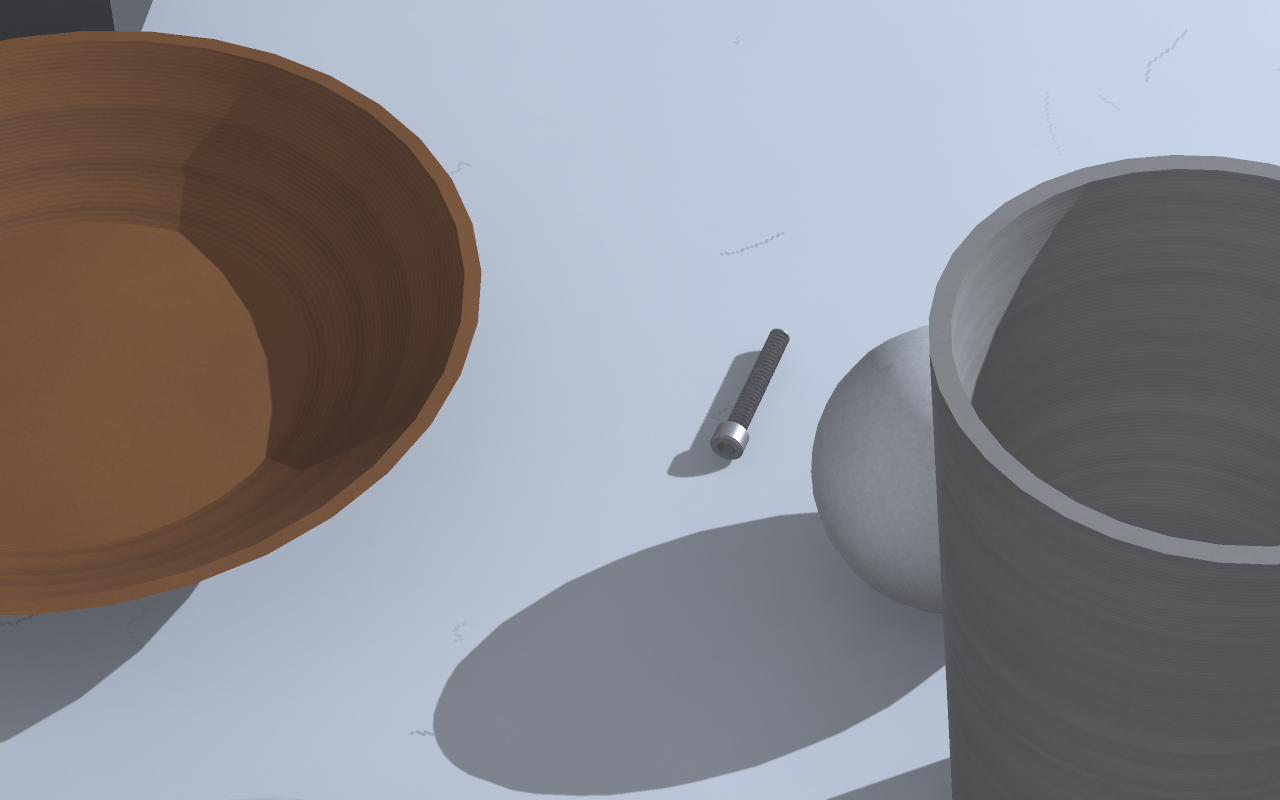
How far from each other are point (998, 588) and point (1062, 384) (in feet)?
0.172

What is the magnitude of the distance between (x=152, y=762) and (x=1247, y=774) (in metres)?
0.181

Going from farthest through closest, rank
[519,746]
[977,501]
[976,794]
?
[519,746] → [976,794] → [977,501]

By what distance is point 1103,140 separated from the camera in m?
0.596

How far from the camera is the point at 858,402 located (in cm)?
48.6

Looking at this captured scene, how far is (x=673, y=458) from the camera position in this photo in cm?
53.5

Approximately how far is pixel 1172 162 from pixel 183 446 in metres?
0.196

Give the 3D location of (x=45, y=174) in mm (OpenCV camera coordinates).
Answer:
(-114, -43, 575)

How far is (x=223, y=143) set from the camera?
1.884 feet

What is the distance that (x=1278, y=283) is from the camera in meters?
0.429

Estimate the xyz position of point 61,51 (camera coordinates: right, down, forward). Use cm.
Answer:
(-11.2, -6.7, 57.9)

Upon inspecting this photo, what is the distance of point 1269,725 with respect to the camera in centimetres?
39.8

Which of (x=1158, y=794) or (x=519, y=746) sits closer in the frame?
(x=1158, y=794)

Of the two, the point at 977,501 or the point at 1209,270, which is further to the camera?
the point at 1209,270

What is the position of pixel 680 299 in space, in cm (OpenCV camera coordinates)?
(0.8, -1.9, 56.4)

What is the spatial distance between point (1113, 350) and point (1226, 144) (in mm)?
168

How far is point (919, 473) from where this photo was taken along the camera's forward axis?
477 millimetres

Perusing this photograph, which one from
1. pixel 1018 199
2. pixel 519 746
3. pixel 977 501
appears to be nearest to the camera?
pixel 977 501

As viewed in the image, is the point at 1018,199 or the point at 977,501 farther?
the point at 1018,199

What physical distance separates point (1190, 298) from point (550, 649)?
0.429 feet

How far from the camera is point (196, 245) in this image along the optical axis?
569mm

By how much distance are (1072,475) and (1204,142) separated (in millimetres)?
162

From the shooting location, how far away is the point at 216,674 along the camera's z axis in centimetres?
50.0
